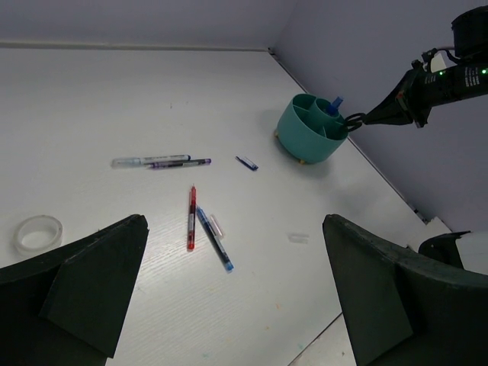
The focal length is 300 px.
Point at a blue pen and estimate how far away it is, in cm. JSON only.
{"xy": [200, 213], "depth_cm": 48.9}
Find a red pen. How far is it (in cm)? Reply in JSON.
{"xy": [191, 247], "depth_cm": 44.6}
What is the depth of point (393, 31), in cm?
73.7
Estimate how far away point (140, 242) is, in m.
0.142
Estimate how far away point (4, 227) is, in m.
0.365
